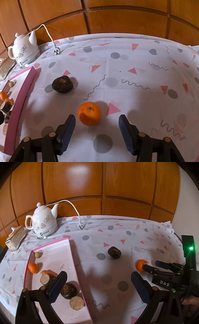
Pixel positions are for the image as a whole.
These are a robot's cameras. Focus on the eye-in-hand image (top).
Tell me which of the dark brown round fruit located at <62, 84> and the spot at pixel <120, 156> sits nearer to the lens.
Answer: spot at pixel <120, 156>
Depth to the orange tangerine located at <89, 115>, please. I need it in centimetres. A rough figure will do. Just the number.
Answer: 13
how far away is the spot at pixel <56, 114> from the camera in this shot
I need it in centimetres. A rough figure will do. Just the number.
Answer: 16
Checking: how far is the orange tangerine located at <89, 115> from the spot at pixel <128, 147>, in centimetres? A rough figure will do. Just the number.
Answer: 7
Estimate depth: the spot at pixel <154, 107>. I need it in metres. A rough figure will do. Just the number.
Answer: 0.15
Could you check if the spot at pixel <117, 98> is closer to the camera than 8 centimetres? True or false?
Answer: False
